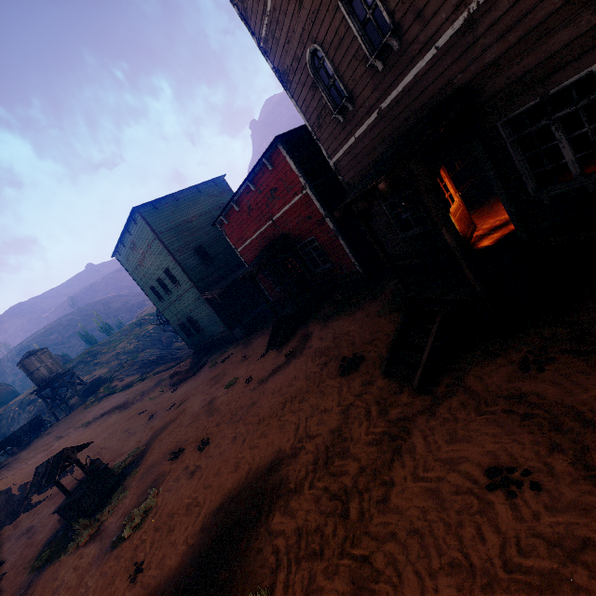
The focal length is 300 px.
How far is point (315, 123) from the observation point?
30.8 feet

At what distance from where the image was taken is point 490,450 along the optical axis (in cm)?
399

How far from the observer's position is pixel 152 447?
12.5 metres

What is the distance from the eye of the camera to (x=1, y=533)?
14.6 meters

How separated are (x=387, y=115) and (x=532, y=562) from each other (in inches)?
312

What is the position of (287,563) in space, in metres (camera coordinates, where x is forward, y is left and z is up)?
(4.35, 0.16, -3.88)

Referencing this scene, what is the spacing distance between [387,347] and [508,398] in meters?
3.39

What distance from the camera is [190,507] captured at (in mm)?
7062

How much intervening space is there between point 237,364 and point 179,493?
8.02 meters

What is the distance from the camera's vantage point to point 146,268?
76.0 feet

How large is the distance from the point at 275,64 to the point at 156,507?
13.2m

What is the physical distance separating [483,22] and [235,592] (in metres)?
9.36

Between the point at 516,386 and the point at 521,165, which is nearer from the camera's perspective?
the point at 516,386

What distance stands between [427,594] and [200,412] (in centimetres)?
1101

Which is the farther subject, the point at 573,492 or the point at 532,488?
the point at 532,488

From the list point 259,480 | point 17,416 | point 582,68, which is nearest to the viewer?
point 582,68

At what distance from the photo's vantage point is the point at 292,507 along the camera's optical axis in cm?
519

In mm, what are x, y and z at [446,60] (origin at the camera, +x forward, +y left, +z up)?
(5234, -2609, 4179)

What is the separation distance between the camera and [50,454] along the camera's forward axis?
1867cm

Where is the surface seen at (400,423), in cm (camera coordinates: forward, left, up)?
(534, -184, -224)

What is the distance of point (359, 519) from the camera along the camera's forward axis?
4.27m

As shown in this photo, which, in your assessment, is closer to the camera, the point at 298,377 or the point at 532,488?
the point at 532,488

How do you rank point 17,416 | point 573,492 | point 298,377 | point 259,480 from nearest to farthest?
1. point 573,492
2. point 259,480
3. point 298,377
4. point 17,416
